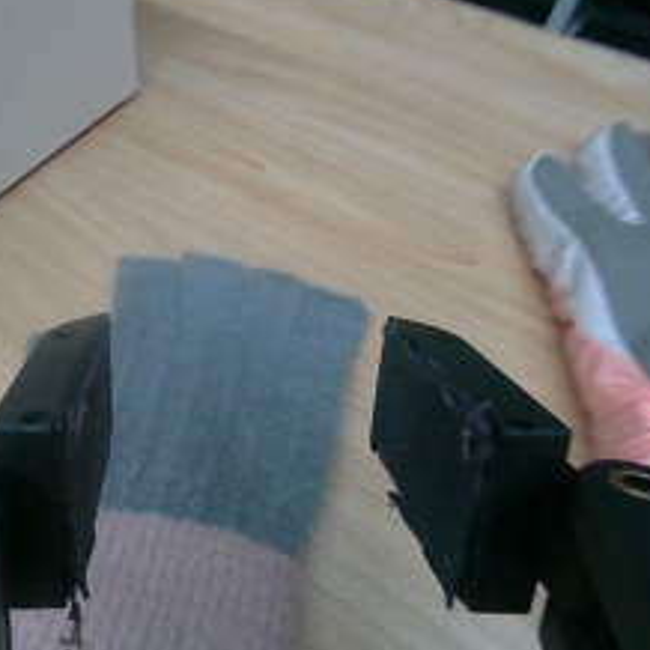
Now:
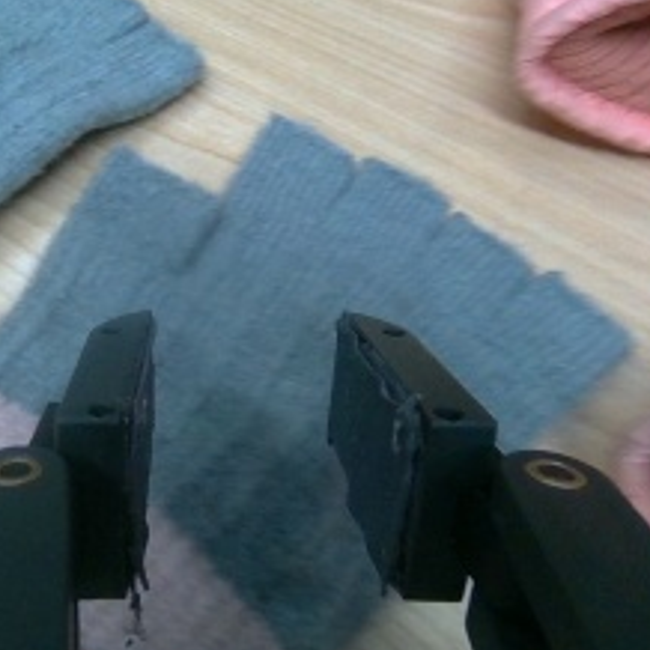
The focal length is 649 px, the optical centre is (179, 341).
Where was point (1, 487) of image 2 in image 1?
on the gripper
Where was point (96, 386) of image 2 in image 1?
on the gripper
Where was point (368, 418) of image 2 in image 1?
on the gripper
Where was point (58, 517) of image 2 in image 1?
on the gripper
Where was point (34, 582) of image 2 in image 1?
on the gripper
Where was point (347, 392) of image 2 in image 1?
on the gripper
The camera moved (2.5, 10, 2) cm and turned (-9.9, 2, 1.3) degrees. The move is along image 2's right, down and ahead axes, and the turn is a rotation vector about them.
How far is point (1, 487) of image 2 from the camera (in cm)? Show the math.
In image 1: it moves with the camera, so can't triangulate
Depth ≈ 6.6 cm
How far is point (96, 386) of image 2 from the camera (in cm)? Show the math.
In image 1: it moves with the camera, so can't triangulate
Depth ≈ 7.8 cm
